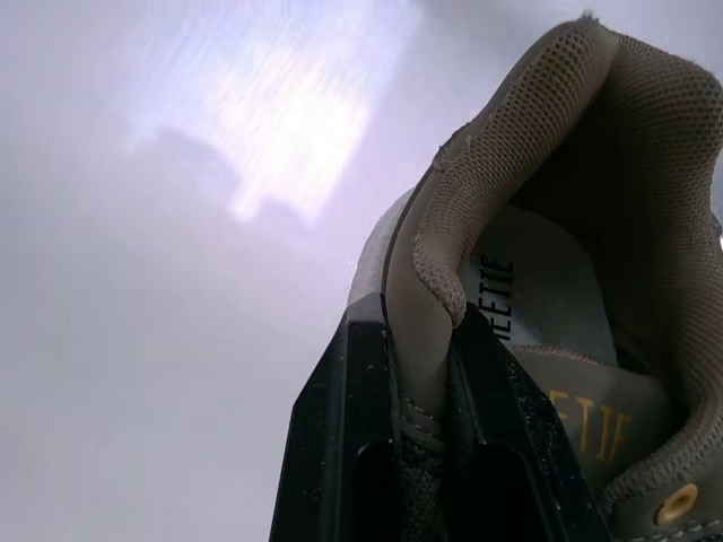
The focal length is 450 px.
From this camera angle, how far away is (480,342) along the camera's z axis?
0.071 meters

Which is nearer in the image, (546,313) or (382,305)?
(382,305)

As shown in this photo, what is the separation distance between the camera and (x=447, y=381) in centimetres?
7.0

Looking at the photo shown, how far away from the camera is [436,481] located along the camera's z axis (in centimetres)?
6.9

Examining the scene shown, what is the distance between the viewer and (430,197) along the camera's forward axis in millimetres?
73

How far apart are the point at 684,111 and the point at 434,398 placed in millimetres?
61

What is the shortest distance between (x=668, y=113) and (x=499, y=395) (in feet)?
0.178

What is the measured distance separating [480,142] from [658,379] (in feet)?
0.217

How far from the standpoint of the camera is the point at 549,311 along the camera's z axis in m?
0.112

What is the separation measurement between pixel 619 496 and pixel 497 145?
0.060 meters

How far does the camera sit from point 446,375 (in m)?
0.070

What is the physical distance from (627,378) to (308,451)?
0.066m

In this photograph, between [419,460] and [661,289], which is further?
[661,289]

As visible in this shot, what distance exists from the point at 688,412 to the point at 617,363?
0.90 inches

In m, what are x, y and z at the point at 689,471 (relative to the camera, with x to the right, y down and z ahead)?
(0.052, 0.032, 0.070)

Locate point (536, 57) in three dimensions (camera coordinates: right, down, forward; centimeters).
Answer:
(2.7, -3.4, 6.9)

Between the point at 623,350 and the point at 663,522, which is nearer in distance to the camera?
the point at 663,522

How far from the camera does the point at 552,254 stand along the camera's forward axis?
115 mm

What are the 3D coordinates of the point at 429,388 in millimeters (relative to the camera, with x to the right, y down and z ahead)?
(10, 18, 69)

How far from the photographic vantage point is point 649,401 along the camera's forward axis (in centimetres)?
8.8

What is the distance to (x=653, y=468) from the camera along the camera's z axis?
0.233 feet
